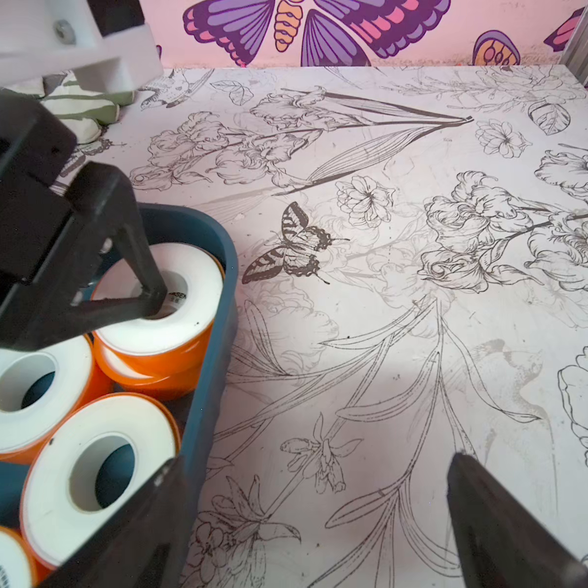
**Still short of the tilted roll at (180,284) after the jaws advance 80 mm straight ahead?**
Yes

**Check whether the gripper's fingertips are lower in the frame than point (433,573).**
No

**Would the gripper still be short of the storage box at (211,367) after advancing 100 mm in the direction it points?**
No

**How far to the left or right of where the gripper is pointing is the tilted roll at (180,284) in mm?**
Left by 80 mm

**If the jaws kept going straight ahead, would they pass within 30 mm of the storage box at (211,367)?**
No

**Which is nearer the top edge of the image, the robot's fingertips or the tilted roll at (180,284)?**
The tilted roll at (180,284)

